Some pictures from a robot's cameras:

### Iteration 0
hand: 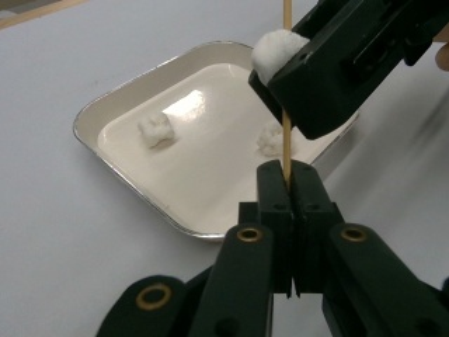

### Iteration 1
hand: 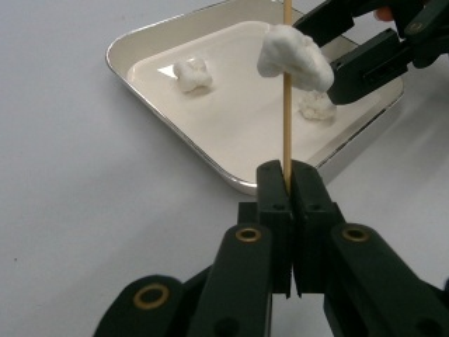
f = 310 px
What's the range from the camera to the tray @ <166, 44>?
0.218 m
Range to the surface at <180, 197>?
0.151 m
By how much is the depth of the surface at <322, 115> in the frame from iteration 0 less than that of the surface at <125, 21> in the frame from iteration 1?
0.158 m
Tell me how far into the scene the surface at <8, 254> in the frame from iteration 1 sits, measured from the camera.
0.131 m
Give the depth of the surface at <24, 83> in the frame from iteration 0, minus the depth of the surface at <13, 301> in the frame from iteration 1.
0.158 m
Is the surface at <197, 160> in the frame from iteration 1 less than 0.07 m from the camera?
Nope
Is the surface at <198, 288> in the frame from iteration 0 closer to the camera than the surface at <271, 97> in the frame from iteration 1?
Yep
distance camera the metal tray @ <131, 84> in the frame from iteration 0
0.232 m
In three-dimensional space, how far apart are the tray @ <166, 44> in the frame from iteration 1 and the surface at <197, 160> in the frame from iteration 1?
0.103 m
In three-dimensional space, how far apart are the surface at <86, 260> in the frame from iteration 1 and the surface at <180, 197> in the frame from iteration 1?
0.047 m
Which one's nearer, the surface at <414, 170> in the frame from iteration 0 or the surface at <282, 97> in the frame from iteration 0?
The surface at <282, 97> in the frame from iteration 0
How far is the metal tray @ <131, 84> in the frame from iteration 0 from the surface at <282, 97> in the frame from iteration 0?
0.173 m
